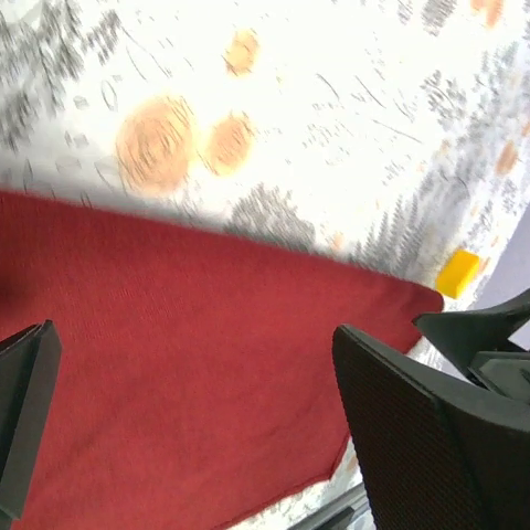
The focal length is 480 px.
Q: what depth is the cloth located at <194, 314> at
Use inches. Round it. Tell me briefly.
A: Close to 10 inches.
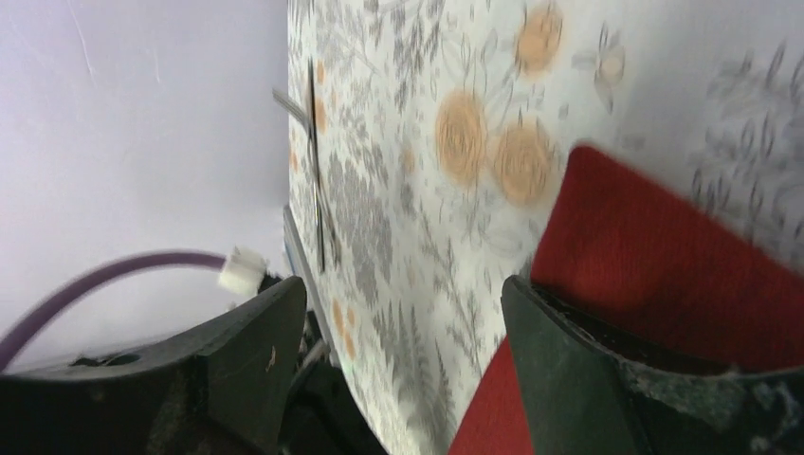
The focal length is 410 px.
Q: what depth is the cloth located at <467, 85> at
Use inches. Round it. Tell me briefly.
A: Close to 6 inches.
